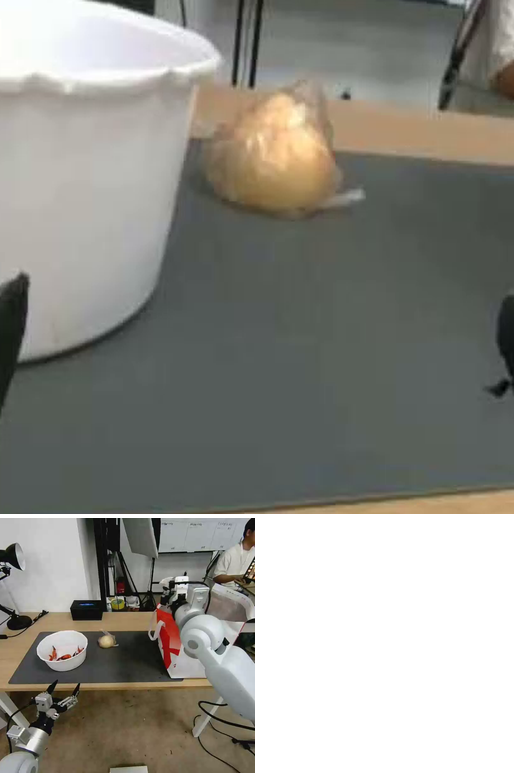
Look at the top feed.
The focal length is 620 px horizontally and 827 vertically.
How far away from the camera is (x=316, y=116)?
446mm

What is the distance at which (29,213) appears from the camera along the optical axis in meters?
0.24

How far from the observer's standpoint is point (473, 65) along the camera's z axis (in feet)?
7.36

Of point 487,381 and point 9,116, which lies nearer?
point 9,116

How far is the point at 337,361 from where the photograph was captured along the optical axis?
33.2 cm

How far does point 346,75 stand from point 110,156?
120.46 inches

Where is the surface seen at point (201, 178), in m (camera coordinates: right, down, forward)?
(-0.046, -0.049, 0.510)

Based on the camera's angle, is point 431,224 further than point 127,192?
Yes

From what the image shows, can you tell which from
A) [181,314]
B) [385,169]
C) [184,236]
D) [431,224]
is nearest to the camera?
[181,314]

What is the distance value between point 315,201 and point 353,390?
16.7 centimetres

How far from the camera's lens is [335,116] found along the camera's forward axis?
30.27 inches

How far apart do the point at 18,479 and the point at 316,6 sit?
3.00m

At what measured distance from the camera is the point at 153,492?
230 millimetres

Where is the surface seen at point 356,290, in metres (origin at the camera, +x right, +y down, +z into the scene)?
(0.064, 0.017, 0.404)

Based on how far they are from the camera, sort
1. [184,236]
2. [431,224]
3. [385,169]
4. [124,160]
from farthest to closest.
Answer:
[385,169]
[431,224]
[184,236]
[124,160]

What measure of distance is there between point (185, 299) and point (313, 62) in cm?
288.3

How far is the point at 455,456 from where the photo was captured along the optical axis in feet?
0.94

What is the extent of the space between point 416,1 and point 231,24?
2.954ft

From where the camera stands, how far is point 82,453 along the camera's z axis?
9.36 inches

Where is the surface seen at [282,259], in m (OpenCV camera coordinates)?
(0.017, 0.001, 0.420)

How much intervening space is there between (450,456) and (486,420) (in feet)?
0.13

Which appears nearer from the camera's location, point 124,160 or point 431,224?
point 124,160

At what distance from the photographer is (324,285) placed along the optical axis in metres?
0.40
